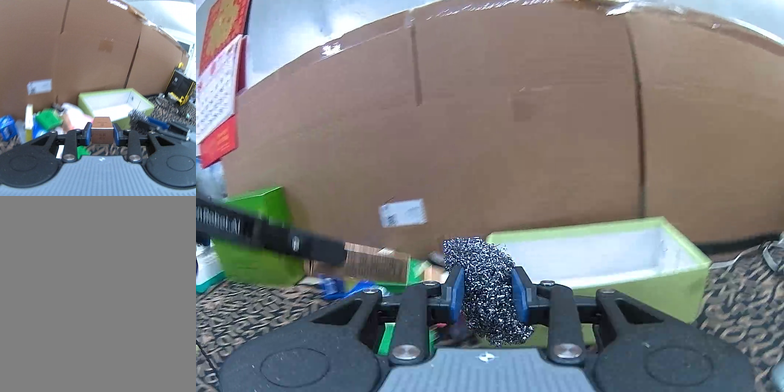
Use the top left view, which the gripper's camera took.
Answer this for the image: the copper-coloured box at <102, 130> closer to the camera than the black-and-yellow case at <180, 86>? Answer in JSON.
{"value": true}

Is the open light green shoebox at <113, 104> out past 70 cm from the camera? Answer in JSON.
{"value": false}

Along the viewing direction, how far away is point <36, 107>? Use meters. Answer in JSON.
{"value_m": 0.358}

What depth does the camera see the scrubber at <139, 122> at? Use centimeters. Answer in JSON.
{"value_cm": 21.2}

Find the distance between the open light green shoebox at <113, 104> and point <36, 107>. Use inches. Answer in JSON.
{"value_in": 13.6}

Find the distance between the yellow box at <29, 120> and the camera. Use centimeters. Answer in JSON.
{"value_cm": 27.1}

